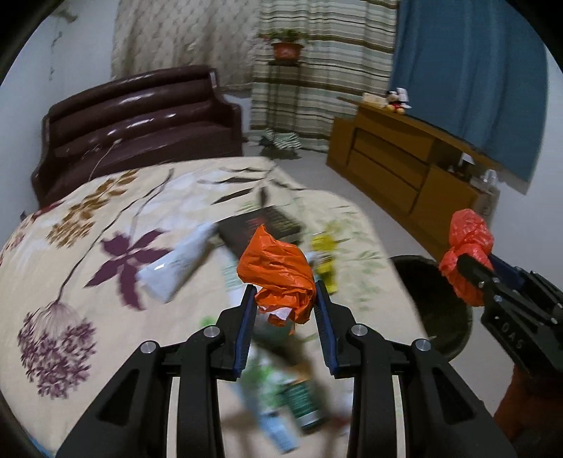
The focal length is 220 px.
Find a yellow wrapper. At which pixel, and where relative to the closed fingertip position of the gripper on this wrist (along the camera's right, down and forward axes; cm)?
(324, 260), offset (4.1, -1.0, 8.7)

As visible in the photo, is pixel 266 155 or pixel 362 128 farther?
pixel 266 155

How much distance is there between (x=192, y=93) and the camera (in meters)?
1.68

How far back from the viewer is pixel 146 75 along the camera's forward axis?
1298 millimetres

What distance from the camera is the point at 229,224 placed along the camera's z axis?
0.23 m

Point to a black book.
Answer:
(264,225)

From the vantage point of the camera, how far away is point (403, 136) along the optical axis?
3.551 feet

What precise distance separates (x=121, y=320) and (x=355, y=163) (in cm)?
176.0

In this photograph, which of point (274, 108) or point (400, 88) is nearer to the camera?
point (400, 88)

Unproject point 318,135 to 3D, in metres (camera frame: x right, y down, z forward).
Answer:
(0.371, -1.087, 2.132)

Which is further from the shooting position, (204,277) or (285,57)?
(285,57)

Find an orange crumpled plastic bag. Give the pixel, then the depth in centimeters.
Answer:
(276, 267), 11.3 centimeters

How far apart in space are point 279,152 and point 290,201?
198.4 centimetres

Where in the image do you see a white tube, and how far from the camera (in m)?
[175,260], 0.198 m

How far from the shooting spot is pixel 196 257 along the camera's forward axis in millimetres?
215

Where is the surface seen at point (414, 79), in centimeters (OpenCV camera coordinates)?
(110.9, -134.0, 121.4)

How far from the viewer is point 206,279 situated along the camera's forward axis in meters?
0.21

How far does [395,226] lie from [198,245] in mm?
1411

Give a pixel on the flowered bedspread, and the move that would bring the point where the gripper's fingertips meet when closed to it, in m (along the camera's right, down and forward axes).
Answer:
(105, 218), offset (-0.297, -0.064, 0.135)

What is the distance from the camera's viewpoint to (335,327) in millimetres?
82

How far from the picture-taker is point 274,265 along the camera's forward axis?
0.11m

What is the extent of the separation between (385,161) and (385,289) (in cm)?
137.8
